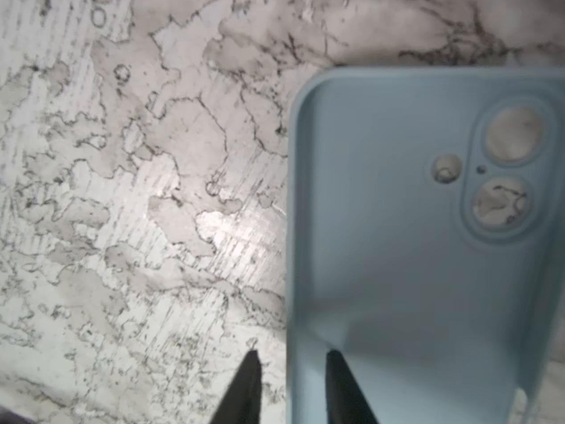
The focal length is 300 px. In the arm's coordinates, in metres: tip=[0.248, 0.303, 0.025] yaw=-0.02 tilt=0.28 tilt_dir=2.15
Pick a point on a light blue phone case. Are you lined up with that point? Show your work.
Light blue phone case: pixel (434, 265)
Where the gripper would land: (295, 347)
Gap right in the image: about 0.043 m
Gap up in the image: about 0.031 m
Image right, in the arm's axes = (cos(yaw), sin(yaw)) = (cos(-0.02), sin(-0.02)) = (1.000, -0.020)
Image up, in the arm's axes = (-sin(yaw), cos(yaw)) = (0.020, 1.000)
Move = gap right * image right + gap up * image up = 0.043 * (1.000, -0.020) + 0.031 * (0.020, 1.000) = (0.044, 0.030) m
Target = tip + move = (0.248, 0.303) + (0.044, 0.030) = (0.292, 0.333) m
Length of the move = sqrt(0.044^2 + 0.030^2) = 0.053 m
Lined up (within 0.02 m)? 0.053 >= 0.02, so no
